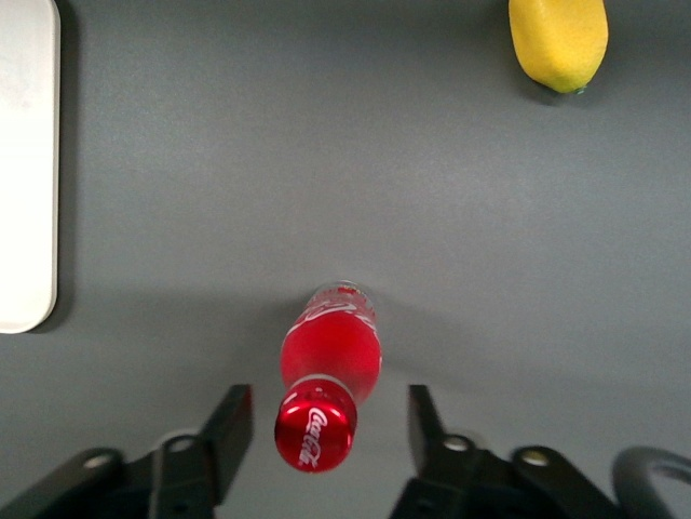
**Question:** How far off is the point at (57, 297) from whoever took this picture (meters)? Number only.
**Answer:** 0.321

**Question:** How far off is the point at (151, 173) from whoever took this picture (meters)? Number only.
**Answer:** 0.312

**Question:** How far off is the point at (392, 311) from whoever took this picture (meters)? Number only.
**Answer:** 0.317

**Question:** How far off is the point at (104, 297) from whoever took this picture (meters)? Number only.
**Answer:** 0.320

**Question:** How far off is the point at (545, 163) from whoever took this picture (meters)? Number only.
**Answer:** 0.307

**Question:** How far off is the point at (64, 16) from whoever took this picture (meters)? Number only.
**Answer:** 0.304

